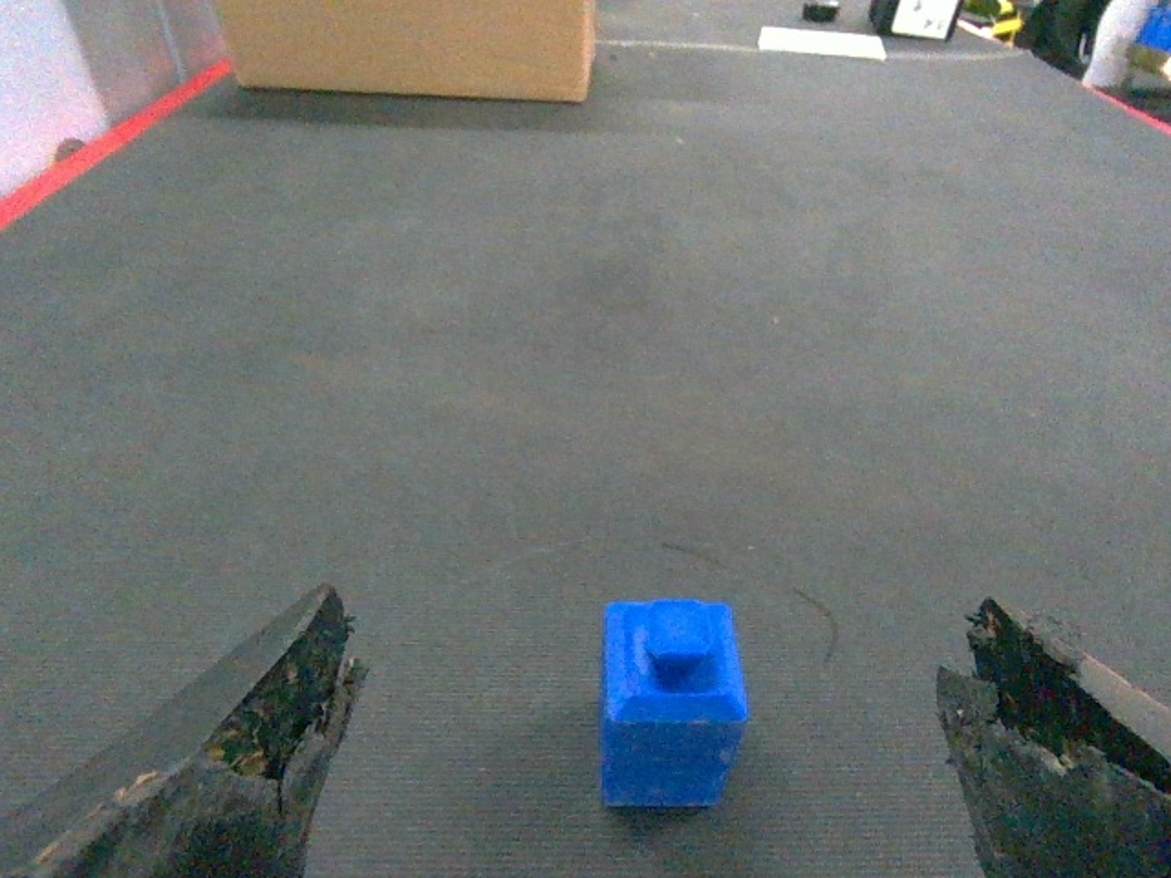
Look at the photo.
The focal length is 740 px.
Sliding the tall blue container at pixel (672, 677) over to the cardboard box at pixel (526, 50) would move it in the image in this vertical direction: up.
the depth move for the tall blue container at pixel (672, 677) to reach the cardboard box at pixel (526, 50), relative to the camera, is farther
